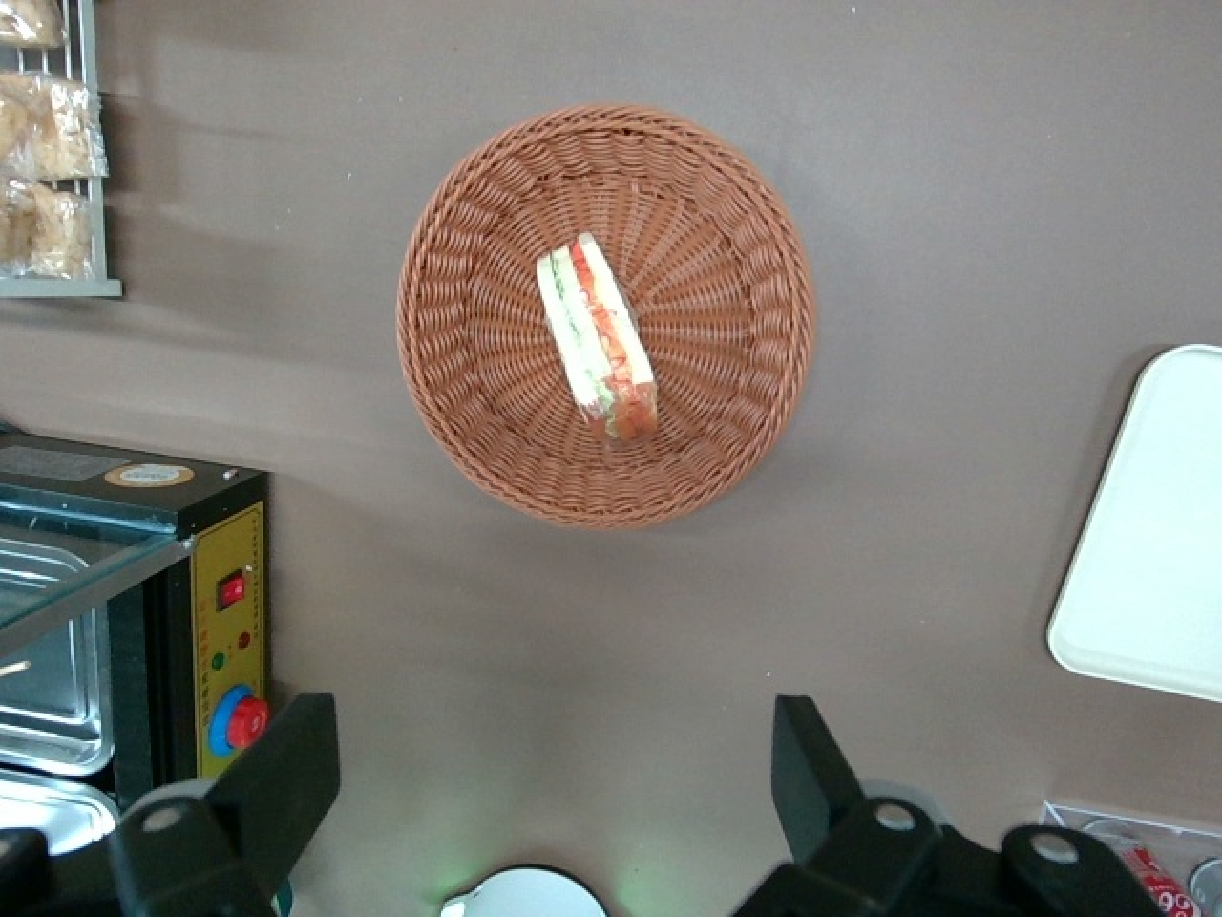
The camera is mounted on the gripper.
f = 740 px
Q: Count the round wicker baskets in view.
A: One
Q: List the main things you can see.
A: Wicker basket, wrapped sandwich, toaster oven, pale tray, rack of wrapped bread, drink cans in a clear container, black gripper fingers, white rounded object
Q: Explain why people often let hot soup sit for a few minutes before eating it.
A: Letting it cool a little keeps it from burning the mouth.
Q: Let me know the length of the sandwich seen at (596, 339). Round it. Reply in plain English.
A: I make the sandwich seen at (596, 339) about 6 inches.
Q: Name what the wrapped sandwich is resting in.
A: A round wicker basket
Q: Can I get the width of the sandwich seen at (596, 339)? Round it. Reply in plain English.
A: I'd say 2 inches.
